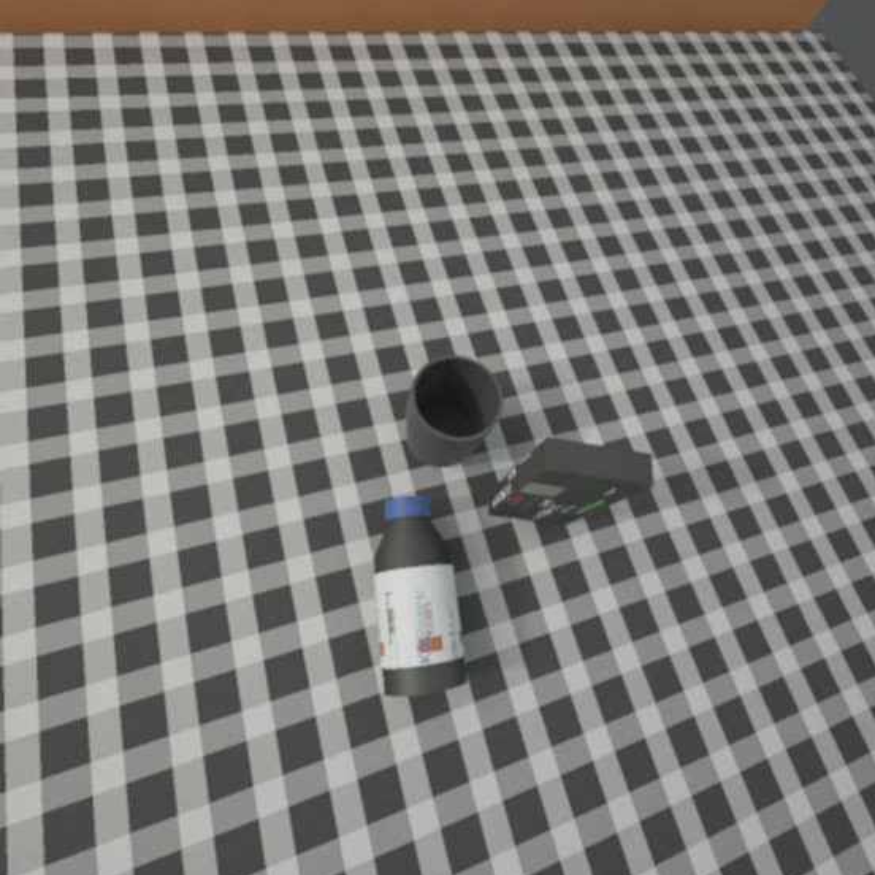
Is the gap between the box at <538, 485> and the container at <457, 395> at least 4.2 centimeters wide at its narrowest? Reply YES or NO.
NO
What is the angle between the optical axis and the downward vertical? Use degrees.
22
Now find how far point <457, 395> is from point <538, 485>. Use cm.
11.6
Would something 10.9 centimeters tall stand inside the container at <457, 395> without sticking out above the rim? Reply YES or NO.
NO
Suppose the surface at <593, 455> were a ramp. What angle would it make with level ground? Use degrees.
0
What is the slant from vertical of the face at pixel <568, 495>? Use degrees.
0
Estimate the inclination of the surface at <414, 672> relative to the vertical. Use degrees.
71
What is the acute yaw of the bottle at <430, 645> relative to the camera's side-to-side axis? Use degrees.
83
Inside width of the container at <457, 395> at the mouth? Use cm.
5.7
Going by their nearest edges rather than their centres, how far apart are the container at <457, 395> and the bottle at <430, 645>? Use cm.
2.9
